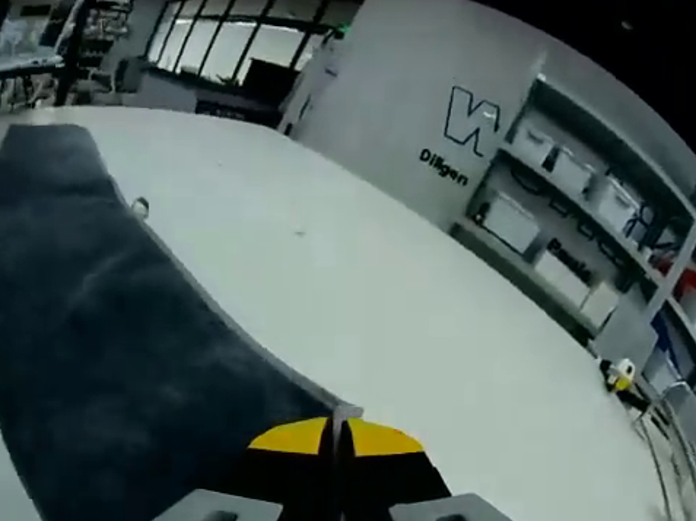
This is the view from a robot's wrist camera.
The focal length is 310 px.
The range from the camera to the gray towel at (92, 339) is 131 millimeters.
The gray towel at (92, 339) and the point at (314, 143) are 2795 millimeters apart.
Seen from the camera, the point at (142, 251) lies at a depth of 216 millimeters.
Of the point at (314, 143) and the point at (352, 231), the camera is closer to the point at (352, 231).
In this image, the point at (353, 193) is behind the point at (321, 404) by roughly 535 millimeters.
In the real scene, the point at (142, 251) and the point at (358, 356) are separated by 203 millimeters, point to point.
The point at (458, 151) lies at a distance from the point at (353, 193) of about 1967 millimeters.
